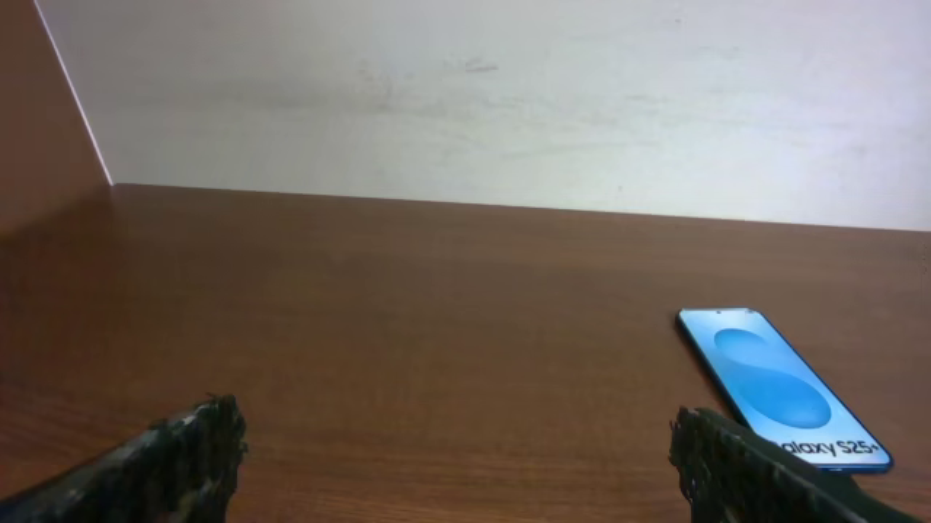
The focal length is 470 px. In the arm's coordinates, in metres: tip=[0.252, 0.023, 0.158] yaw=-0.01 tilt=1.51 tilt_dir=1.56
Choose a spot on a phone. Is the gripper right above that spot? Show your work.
Phone: pixel (787, 406)
Going straight down, the gripper lands: below the picture
Error right in the picture ~ 0.223 m
Error up in the picture ~ 0.164 m
Picture right, in the arm's axes = (cos(yaw), sin(yaw)) = (cos(-0.01), sin(-0.01)) = (1.000, -0.010)
Picture up, in the arm's axes = (-sin(yaw), cos(yaw)) = (0.010, 1.000)
Move = error right * picture right + error up * picture up = 0.223 * (1.000, -0.010) + 0.164 * (0.010, 1.000) = (0.225, 0.162) m
Goal = tip + move = (0.252, 0.023) + (0.225, 0.162) = (0.477, 0.185) m
Distance to move = sqrt(0.225**2 + 0.162**2) = 0.277 m
Lined up (within 0.02 m)? 0.277 >= 0.02, so no
